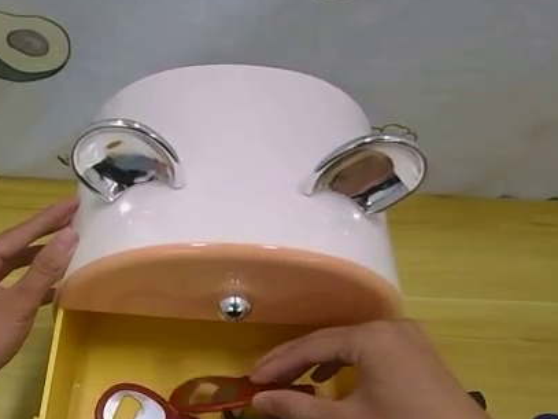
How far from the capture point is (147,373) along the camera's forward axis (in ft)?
1.470

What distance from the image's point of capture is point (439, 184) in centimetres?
71.3

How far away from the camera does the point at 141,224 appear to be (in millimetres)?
377

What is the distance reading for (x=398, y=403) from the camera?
324 millimetres

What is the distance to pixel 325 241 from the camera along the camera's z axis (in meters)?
0.393

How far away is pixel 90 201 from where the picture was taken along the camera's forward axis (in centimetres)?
41.0

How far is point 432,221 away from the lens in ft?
2.346

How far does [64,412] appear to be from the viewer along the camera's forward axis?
0.414 m

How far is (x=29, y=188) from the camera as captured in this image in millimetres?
664
